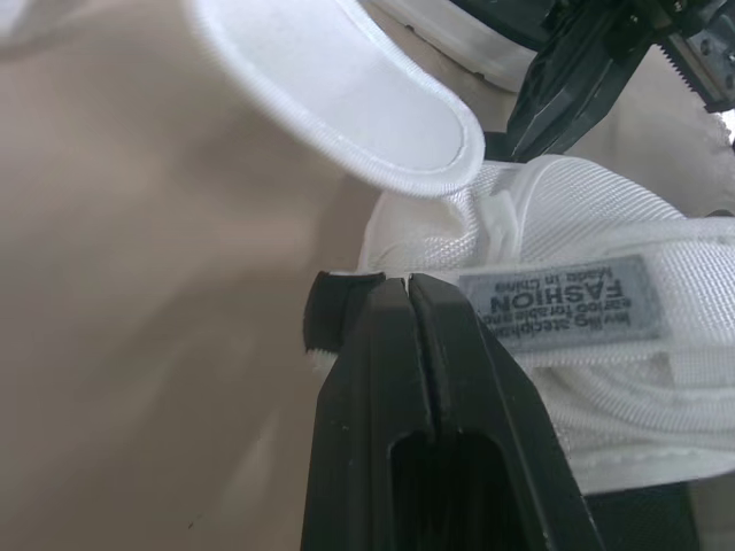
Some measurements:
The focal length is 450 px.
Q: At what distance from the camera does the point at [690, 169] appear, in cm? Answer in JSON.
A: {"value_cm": 29.9}
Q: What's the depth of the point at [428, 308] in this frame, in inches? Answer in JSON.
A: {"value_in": 2.9}
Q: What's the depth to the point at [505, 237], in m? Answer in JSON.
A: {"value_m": 0.114}
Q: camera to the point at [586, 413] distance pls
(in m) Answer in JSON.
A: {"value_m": 0.093}
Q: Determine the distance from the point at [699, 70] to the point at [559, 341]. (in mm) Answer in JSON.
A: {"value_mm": 171}
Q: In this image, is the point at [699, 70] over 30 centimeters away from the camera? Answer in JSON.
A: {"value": false}
